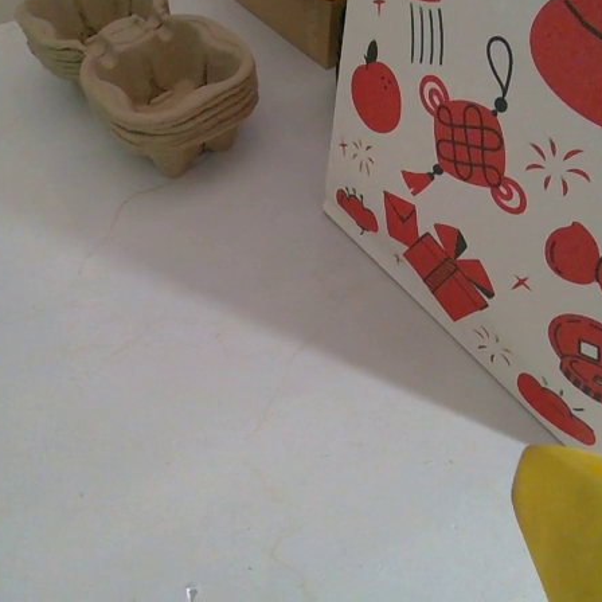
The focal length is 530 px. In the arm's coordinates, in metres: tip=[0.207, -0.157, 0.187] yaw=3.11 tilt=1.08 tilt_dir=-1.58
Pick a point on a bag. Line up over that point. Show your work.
Bag: pixel (500, 155)
Where the gripper would land: (267, 587)
Offset right in the image ~ 0.096 m
Offset up in the image ~ 0.129 m
Image right, in the arm's axes = (cos(yaw), sin(yaw)) = (cos(3.11), sin(3.11)) = (-1.000, 0.032)
Image up, in the arm's axes = (-sin(yaw), cos(yaw)) = (-0.032, -1.000)
Move = offset right * image right + offset up * image up = 0.096 * (-1.000, 0.032) + 0.129 * (-0.032, -1.000) = (-0.100, -0.126) m
Goal = tip + move = (0.207, -0.157) + (-0.100, -0.126) = (0.107, -0.283) m
Distance to move = sqrt((-0.100)**2 + (-0.126)**2) = 0.161 m
Lined up already (within 0.02 m)? 0.161 >= 0.02, so no
